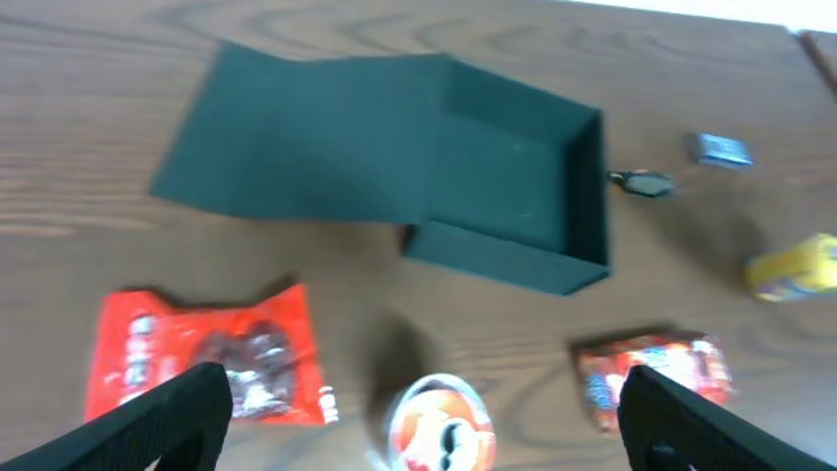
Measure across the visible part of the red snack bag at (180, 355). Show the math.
True size: about 15.7 cm
Edge pixels: (94, 355), (315, 355)
Size in the image = 315 - 94 = 221 px
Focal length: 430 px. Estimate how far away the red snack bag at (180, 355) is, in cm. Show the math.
Depth = focal length * true size / size in the image = 430 * 15.7 / 221 = 30.5 cm
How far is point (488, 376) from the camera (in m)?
0.400
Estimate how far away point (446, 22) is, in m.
0.572
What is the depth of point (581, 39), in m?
0.638
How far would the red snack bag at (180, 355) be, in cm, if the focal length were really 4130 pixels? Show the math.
Depth = focal length * true size / size in the image = 4130 * 15.7 / 221 = 293.4 cm
